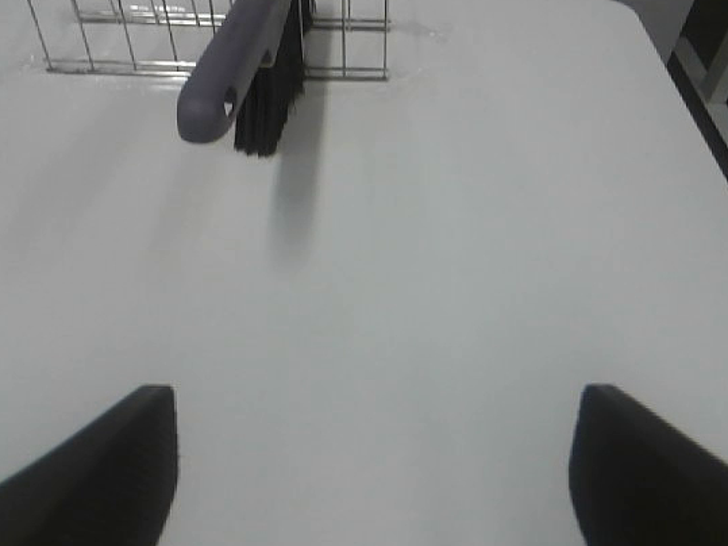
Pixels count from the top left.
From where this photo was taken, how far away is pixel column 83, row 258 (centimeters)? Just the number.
46.4
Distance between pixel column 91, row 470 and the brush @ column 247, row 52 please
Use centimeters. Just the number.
36.0
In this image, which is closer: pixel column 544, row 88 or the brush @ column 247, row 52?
brush @ column 247, row 52
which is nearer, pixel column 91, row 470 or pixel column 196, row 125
pixel column 91, row 470
